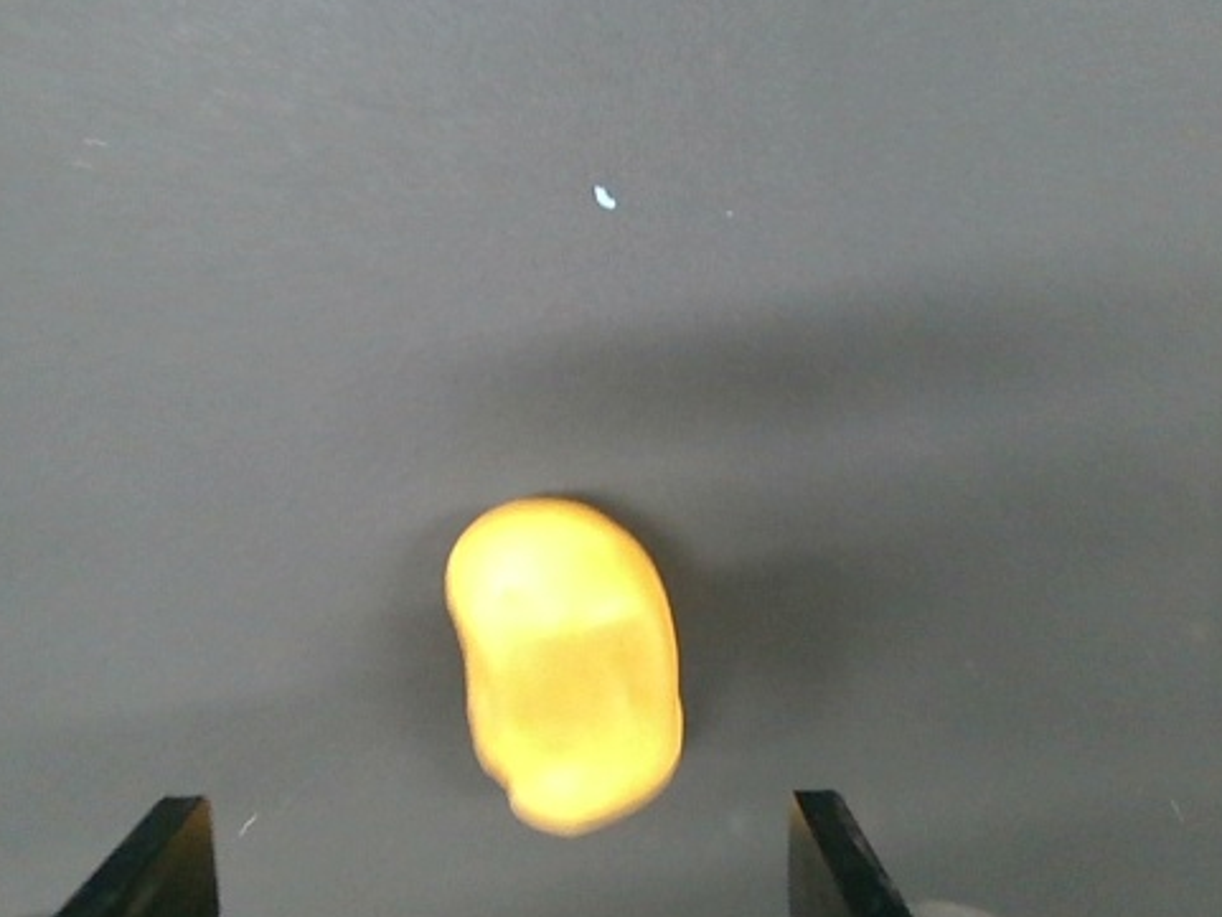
I'd like to know the width of the potato. 5.9 cm
How far does the camera sit from the potato? 26.1 cm
What is the length of the potato at its widest or tallest, whichever is longer? 9.4 cm
